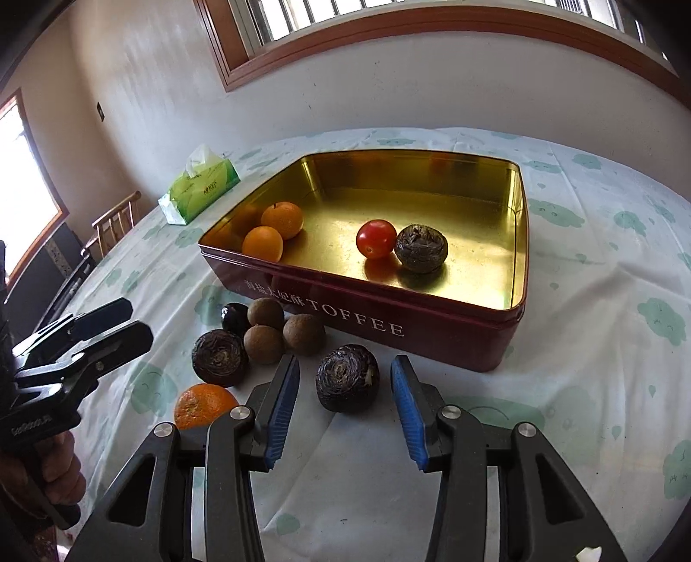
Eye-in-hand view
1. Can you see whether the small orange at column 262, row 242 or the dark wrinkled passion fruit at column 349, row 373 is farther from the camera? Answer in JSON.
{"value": "small orange"}
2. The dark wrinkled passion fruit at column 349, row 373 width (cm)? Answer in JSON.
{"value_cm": 3.1}
